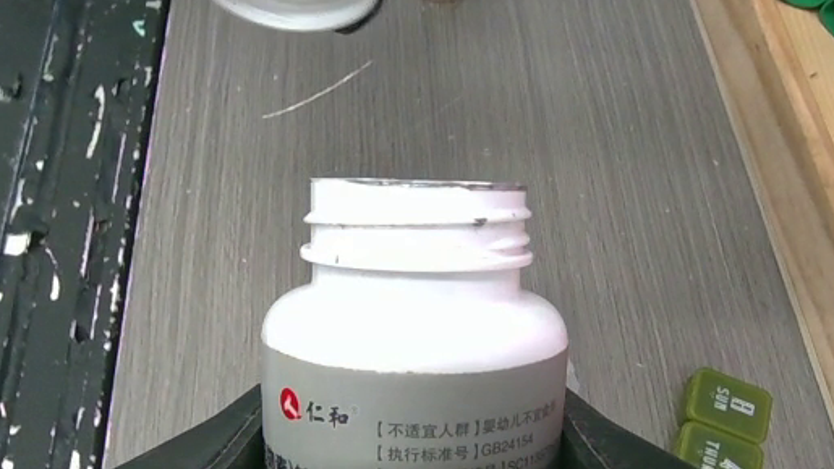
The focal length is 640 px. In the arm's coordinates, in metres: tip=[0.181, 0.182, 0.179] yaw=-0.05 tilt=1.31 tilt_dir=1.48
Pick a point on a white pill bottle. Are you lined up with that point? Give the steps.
White pill bottle: pixel (415, 369)
Spot straight below the gripper: (412, 384)
Gap right in the image ≈ -0.009 m
Gap up in the image ≈ -0.018 m (as if seen from straight overhead; perspective puts the point's pixel above the landing spot)
Image right, in the arm's axes = (cos(yaw), sin(yaw)) = (cos(-0.05), sin(-0.05)) = (0.999, -0.050)
Image up, in the arm's axes = (-sin(yaw), cos(yaw)) = (0.050, 0.999)
Move = gap right × image right + gap up × image up = -0.009 × (0.999, -0.050) + (-0.018) × (0.050, 0.999) = (-0.010, -0.018) m
New position = tip + move = (0.181, 0.182) + (-0.010, -0.018) = (0.171, 0.164) m
Distance to move = √((-0.010)² + (-0.018)²) = 0.021 m
Lined up (within 0.02 m)? 0.021 ≥ 0.02, so no
